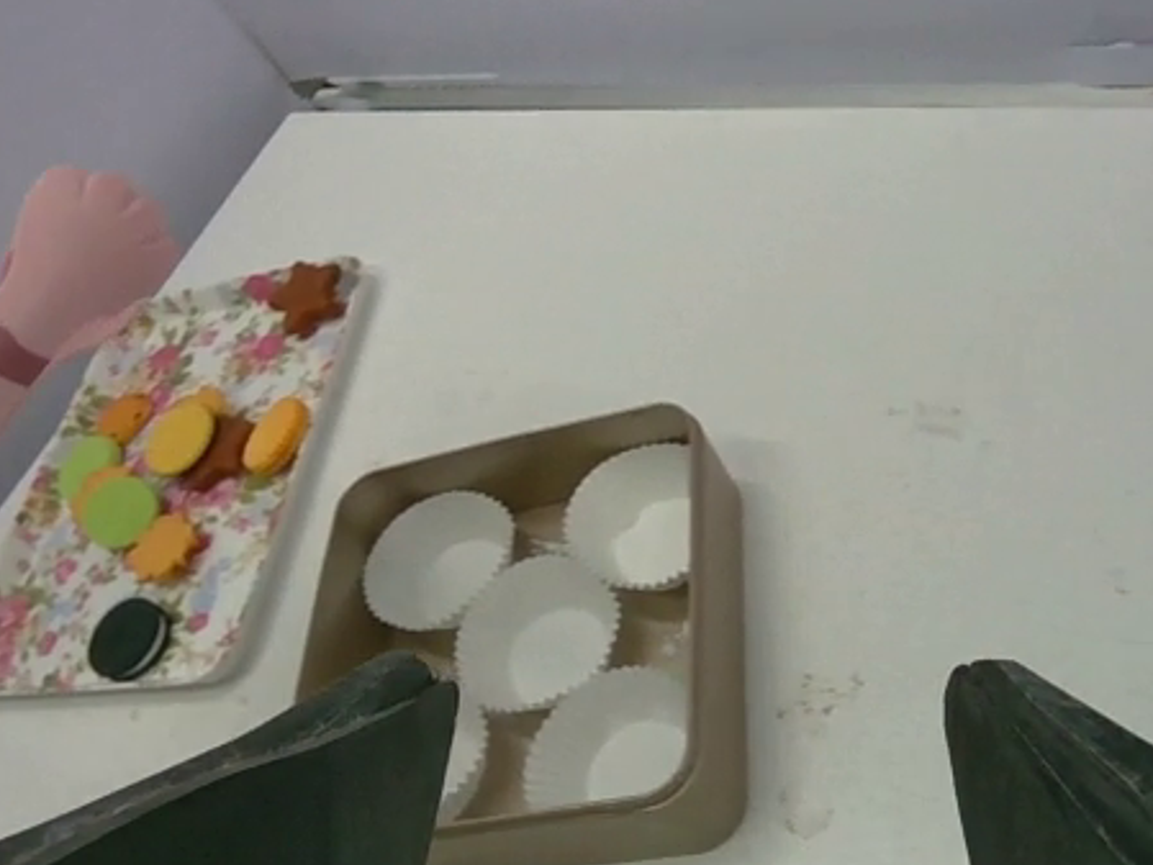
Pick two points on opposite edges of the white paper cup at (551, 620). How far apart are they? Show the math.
True size ≈ 7.5 cm
Opposite edges: (475, 697), (595, 577)
Size in the image = √((595 − 475)² + (697 − 577)²) = 170 px
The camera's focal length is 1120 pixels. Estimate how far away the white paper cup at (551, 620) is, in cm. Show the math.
Depth = focal length × true size ÷ size in the image = 1120 × 7.5 ÷ 170 = 49.4 cm
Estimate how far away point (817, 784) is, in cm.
43.6
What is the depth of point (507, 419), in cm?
60.4
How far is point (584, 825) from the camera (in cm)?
41.0
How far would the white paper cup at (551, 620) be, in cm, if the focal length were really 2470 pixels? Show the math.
Depth = focal length × true size ÷ size in the image = 2470 × 7.5 ÷ 170 = 109.0 cm
